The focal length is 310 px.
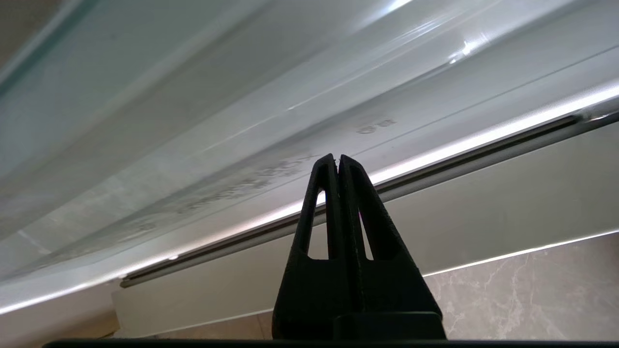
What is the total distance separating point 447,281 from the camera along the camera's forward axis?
878 millimetres

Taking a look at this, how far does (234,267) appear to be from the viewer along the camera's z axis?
0.269 metres

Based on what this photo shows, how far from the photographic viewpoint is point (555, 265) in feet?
2.496

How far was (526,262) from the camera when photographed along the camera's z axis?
2.594ft

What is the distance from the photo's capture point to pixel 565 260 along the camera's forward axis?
0.752 metres

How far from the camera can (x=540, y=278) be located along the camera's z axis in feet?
2.541

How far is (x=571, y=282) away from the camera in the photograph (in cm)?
74.6

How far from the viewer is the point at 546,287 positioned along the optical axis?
0.768 m
